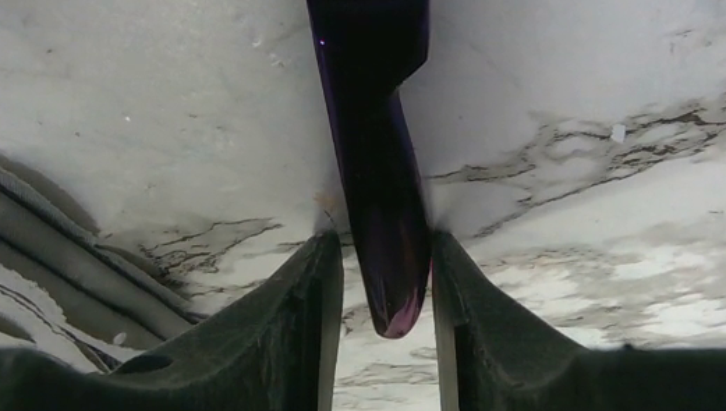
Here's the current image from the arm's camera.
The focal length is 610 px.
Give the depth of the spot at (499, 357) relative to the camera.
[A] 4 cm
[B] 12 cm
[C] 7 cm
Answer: [C]
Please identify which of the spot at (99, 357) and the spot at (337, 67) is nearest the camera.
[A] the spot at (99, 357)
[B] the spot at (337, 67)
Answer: [B]
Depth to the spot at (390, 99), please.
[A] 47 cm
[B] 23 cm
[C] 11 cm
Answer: [C]
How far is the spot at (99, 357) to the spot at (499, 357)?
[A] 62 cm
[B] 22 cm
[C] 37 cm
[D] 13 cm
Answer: [D]
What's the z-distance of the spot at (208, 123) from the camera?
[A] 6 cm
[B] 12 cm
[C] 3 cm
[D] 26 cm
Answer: [B]
